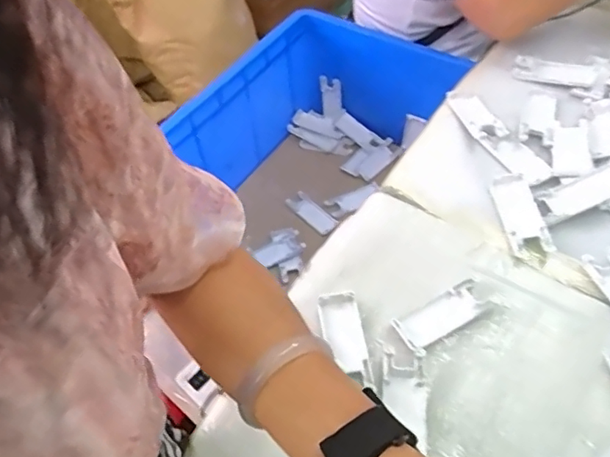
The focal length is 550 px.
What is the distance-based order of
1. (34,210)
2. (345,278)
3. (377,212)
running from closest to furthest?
(34,210) < (345,278) < (377,212)

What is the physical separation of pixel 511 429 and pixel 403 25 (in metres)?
0.697

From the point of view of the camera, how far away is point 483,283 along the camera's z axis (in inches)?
22.26

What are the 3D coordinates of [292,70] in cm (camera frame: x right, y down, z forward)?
(-2.4, -29.6, 103.3)

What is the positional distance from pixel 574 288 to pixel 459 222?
134 mm

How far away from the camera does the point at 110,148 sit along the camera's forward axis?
0.245 m

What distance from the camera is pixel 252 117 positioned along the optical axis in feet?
3.285

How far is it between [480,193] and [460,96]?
16.7 cm

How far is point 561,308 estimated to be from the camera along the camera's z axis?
1.810 feet

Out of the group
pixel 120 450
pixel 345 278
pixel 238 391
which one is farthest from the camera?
pixel 345 278

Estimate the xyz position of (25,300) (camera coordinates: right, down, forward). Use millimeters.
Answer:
(-108, 28, 214)

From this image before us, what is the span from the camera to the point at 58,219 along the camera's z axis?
21.9 cm

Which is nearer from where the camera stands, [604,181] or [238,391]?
[238,391]

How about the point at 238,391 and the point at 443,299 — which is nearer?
the point at 238,391

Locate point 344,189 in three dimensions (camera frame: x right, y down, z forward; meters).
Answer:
(0.072, -0.070, 1.005)

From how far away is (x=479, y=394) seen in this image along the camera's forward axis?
508 mm

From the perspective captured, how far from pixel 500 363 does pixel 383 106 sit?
604mm

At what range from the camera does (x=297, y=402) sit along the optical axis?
33.3 centimetres

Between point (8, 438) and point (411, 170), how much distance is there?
0.540 m

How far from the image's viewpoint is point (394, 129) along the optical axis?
103.6 cm

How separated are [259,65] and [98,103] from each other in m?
0.743

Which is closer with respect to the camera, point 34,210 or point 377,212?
point 34,210

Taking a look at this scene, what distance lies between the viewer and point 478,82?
747 mm
